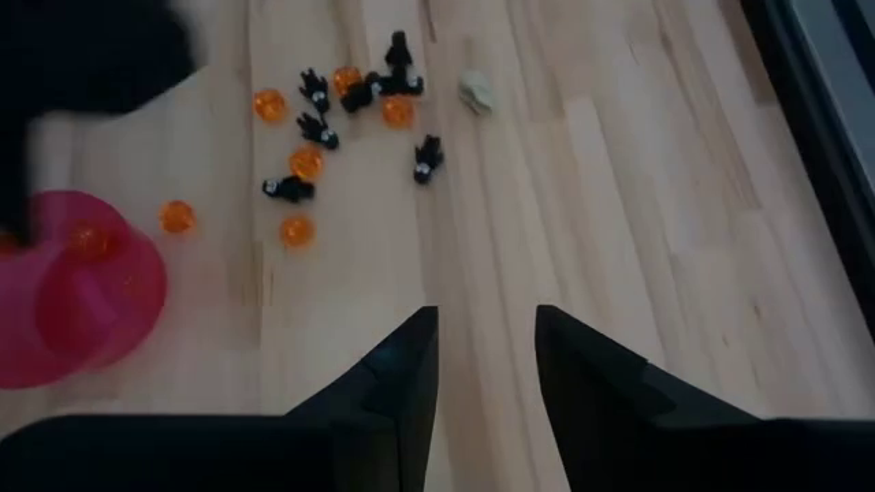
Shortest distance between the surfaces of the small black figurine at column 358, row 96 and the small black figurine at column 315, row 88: 0.012 m
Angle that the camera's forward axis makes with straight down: 16°
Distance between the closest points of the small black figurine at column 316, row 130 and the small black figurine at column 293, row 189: 0.029 m
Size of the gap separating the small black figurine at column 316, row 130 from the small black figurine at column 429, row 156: 0.058 m
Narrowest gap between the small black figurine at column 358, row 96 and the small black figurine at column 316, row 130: 0.018 m
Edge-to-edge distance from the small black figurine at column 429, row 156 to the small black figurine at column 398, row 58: 0.038 m
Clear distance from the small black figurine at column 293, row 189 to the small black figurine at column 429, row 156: 0.070 m
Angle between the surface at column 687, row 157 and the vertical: 90°
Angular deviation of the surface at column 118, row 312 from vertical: 87°
